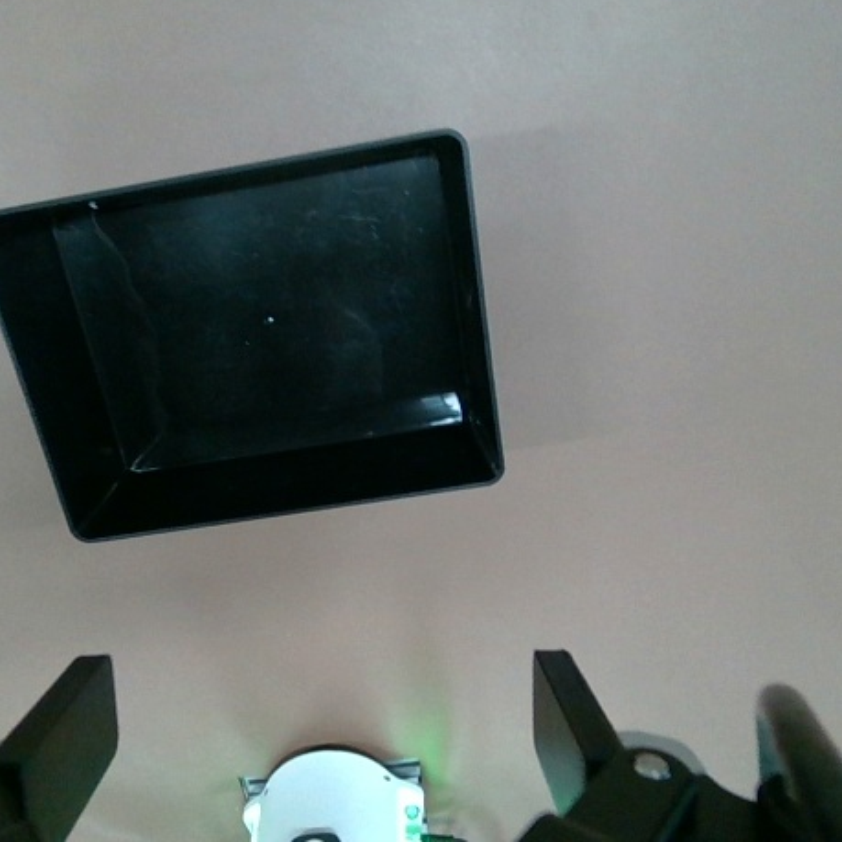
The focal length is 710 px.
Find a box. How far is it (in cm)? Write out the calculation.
Location: (266, 329)
Edges: (215, 173), (272, 513)
Apparent size = sqrt((272 - 215)^2 + (513 - 173)^2) = 345 px
Real size ≈ 25.8 cm
Depth = focal length * real size / apparent size = 710 * 25.8 / 345 = 53.1 cm
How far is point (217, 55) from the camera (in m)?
0.512
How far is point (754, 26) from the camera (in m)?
0.496
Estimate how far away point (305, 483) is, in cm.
55.7
